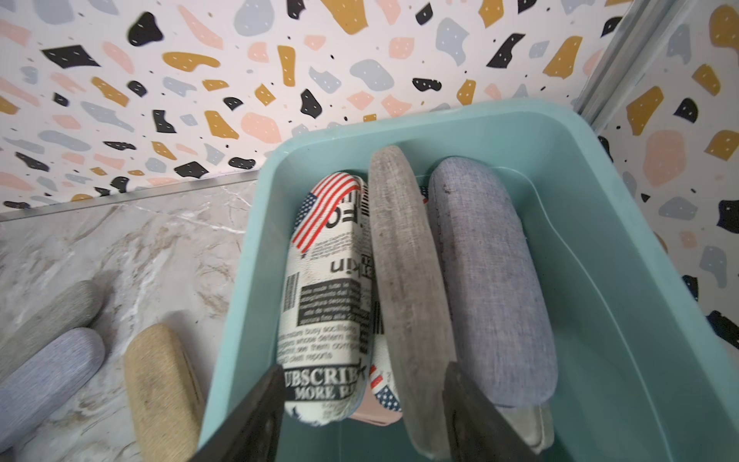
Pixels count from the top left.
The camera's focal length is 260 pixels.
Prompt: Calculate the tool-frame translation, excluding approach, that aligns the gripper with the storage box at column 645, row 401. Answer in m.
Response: 0.135 m to the right, 0.037 m down

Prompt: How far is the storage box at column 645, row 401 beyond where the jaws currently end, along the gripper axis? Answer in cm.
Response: 1.6 cm

